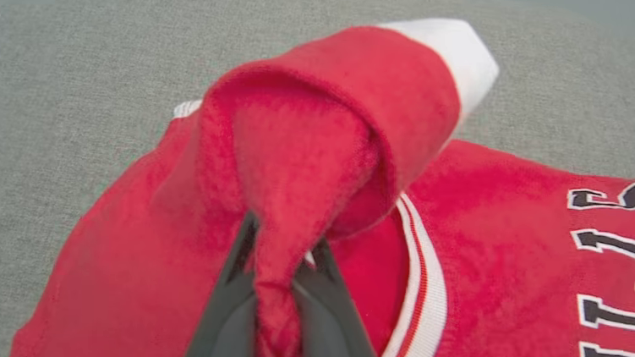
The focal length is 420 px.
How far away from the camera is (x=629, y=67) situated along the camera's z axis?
30.0cm

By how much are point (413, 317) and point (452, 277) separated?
2.7 centimetres

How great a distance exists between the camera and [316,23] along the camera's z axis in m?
0.283

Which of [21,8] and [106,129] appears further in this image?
[21,8]

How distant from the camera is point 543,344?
0.176 metres

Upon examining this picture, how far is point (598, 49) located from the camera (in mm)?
306

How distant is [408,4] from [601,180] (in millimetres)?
168

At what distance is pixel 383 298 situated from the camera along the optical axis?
0.178m

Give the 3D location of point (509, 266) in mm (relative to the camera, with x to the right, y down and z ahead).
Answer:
(83, 39, 190)

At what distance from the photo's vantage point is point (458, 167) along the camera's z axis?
0.712 feet

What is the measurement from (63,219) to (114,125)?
60mm

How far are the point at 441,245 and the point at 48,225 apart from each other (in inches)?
7.50

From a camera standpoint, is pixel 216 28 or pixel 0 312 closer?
pixel 0 312

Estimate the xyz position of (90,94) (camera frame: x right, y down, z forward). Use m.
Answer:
(-0.136, -0.051, 0.234)

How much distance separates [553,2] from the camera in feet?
2.110

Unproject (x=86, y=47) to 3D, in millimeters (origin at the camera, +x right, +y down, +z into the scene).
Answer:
(-149, -85, 251)

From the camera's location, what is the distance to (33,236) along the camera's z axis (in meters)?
0.191

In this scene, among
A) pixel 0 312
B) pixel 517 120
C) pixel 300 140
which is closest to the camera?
pixel 300 140

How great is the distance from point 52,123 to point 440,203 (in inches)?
8.44

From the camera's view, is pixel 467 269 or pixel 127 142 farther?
pixel 127 142

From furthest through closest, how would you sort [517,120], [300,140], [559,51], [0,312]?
[559,51] > [517,120] > [0,312] > [300,140]

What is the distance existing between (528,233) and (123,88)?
232 millimetres

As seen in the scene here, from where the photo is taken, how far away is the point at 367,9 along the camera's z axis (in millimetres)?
297
